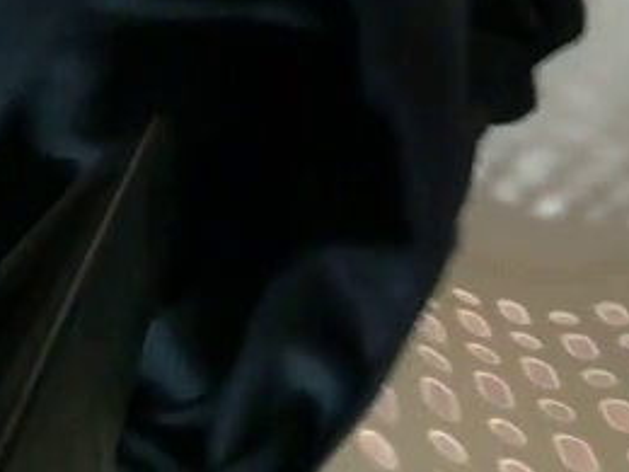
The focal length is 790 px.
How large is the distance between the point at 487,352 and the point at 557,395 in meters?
0.040

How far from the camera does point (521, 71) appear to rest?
46.2cm

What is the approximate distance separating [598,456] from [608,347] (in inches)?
3.82

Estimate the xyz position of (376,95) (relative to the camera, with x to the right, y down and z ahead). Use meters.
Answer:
(0.012, -0.027, 0.147)

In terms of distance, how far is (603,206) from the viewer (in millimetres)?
495

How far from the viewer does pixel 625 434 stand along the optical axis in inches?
13.14

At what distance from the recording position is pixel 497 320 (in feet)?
1.369

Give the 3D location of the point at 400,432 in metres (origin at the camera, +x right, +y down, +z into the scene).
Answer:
(0.032, 0.070, 0.281)

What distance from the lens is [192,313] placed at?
178 mm

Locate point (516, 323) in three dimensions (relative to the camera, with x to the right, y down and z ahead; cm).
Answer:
(11.1, 4.8, 42.0)

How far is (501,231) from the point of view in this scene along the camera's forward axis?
1.638 ft

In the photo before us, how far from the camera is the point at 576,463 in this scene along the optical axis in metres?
0.313

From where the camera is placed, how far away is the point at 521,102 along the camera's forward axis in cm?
47.2

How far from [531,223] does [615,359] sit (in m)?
0.130

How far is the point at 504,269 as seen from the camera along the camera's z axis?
48.6 cm

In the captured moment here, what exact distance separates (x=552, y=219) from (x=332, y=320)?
36.3 centimetres
